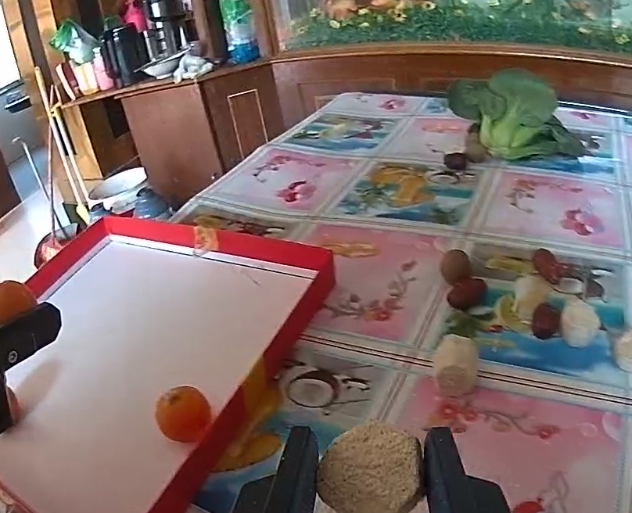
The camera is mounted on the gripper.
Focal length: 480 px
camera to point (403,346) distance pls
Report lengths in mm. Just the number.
288
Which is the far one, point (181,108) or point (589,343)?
point (181,108)
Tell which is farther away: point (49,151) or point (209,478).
point (49,151)
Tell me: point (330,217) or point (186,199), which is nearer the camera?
point (330,217)
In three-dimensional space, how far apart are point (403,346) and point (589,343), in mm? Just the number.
118
